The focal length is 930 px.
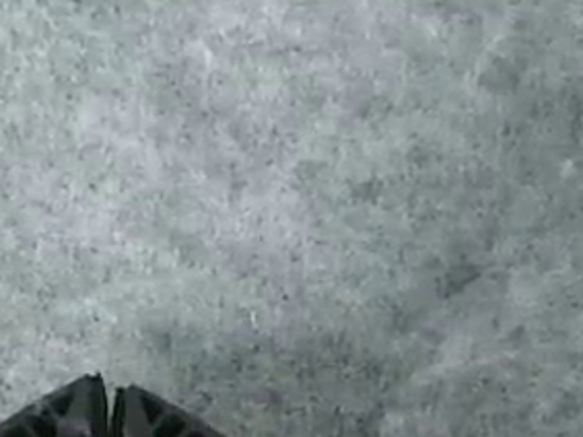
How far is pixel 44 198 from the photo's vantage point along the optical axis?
14.8 centimetres

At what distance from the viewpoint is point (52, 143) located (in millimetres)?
150

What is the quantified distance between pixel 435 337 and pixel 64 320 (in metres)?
0.060

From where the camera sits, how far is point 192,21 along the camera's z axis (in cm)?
16.0

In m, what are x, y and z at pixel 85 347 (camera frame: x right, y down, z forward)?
(-0.032, 0.020, 0.144)

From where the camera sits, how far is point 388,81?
0.164 metres

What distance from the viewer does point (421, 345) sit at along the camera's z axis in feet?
0.506

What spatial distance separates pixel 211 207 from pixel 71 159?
0.024 metres

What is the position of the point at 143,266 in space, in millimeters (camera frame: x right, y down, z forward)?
(-24, 8, 149)

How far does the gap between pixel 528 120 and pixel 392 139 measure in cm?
2.4

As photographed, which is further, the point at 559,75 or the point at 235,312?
the point at 559,75

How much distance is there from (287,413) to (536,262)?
50 millimetres

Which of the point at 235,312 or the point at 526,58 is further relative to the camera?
the point at 526,58

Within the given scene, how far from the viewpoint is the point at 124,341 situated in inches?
5.72

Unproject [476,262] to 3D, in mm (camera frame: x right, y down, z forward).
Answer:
(31, 7, 160)

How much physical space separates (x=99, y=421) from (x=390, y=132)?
0.235 ft

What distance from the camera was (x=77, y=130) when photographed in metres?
0.151

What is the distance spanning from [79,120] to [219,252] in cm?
3.2

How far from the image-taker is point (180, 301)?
0.487 feet

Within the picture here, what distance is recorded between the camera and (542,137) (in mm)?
167
